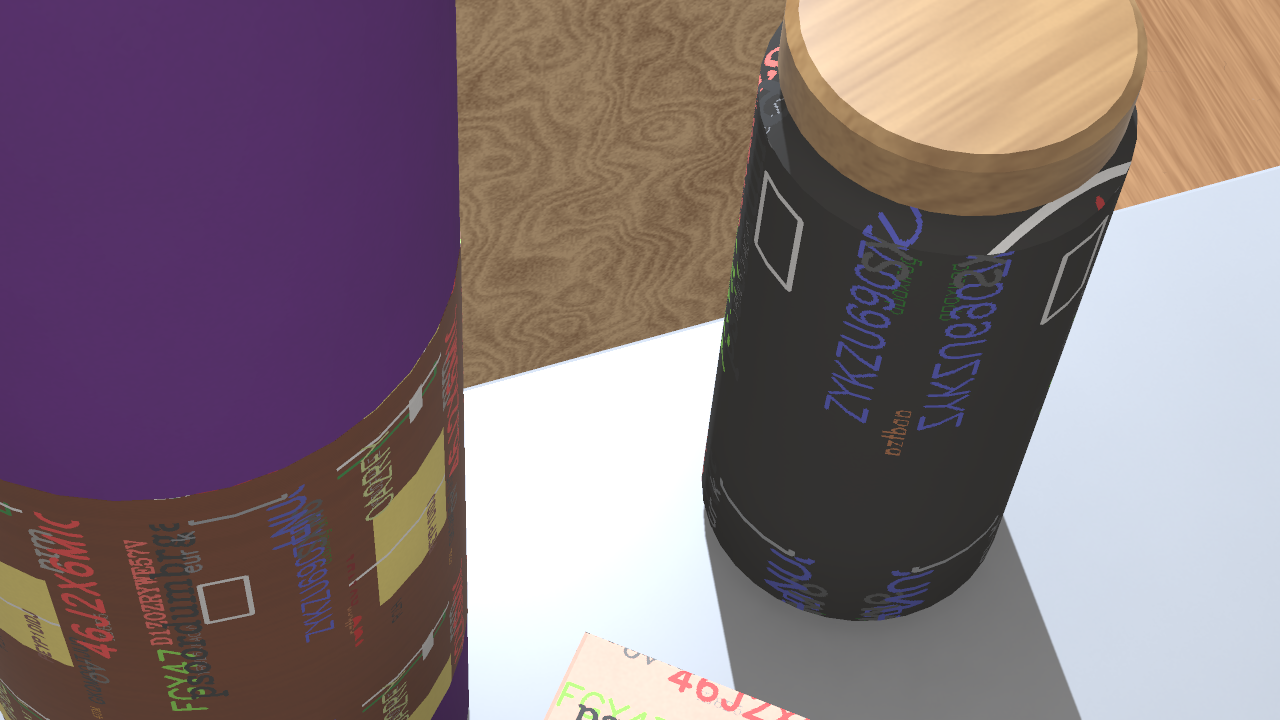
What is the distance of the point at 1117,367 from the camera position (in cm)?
52.3

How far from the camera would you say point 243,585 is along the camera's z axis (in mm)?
340

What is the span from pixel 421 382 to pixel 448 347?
11 mm

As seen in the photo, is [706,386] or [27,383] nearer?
[27,383]

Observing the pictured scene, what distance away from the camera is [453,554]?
0.40m

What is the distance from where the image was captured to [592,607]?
1.586 ft

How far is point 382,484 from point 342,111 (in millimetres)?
86

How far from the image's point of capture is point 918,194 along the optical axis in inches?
14.42

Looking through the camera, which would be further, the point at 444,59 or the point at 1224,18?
the point at 1224,18

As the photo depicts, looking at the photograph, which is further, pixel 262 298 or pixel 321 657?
pixel 321 657

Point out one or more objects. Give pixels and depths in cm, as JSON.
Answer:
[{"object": "jar", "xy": [908, 283], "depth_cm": 38.1}]

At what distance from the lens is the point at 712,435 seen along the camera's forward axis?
1.545 feet

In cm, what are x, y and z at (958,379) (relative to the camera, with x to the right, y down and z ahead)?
(5.4, 0.3, 40.4)

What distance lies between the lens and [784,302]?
405mm

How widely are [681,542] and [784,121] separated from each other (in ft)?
0.44

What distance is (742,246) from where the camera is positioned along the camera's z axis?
0.42 meters

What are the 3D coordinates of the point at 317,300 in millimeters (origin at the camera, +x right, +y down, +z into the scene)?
(-40, -7, 293)

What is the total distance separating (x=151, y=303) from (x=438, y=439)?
8.4cm
